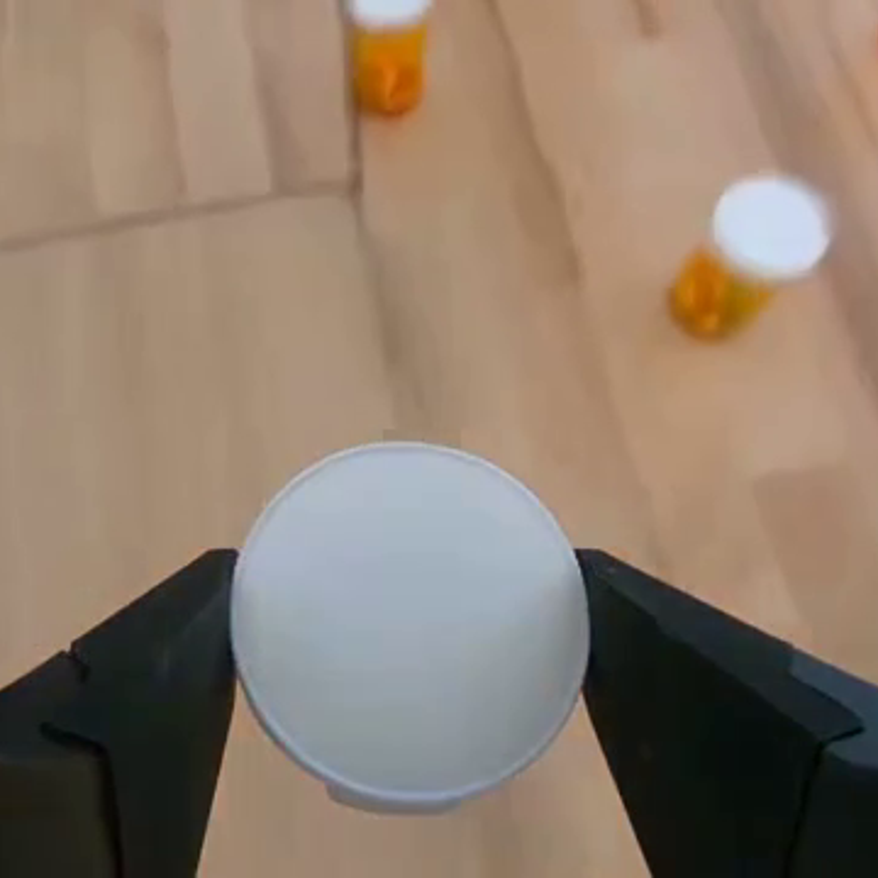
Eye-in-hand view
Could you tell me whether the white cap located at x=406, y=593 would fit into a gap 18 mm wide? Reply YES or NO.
NO
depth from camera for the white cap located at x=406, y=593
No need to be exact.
0.09 m
